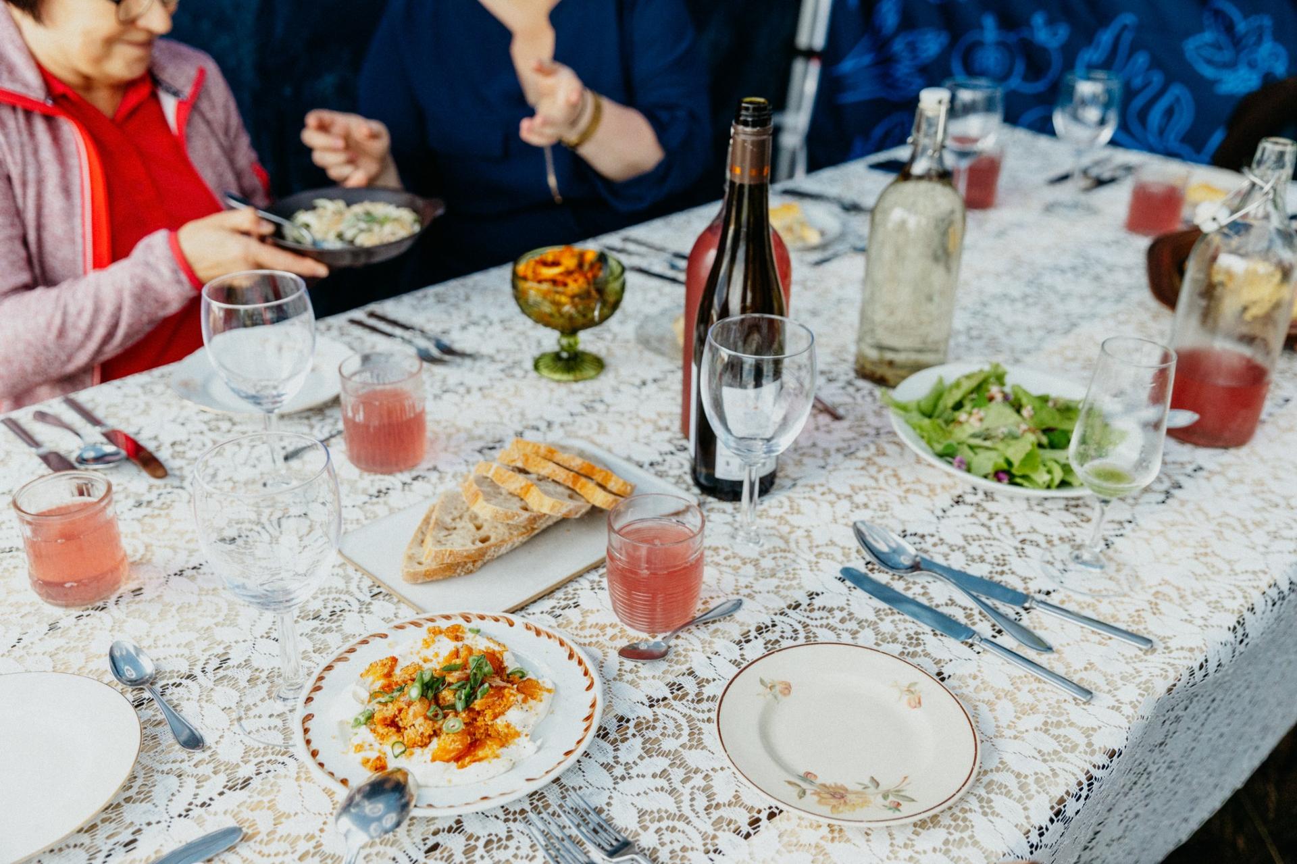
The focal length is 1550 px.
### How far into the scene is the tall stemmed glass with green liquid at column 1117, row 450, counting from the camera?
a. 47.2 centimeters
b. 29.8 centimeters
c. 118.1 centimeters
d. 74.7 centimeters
c. 118.1 centimeters

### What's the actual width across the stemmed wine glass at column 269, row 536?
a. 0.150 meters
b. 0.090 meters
b. 0.090 meters

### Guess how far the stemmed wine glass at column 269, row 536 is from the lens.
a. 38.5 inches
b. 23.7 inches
a. 38.5 inches

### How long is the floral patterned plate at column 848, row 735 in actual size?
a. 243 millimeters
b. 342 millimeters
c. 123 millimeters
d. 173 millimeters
d. 173 millimeters

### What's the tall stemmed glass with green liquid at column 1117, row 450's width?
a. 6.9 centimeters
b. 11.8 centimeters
a. 6.9 centimeters

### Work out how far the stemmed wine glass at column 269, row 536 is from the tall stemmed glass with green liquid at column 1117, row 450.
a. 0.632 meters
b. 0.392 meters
a. 0.632 meters

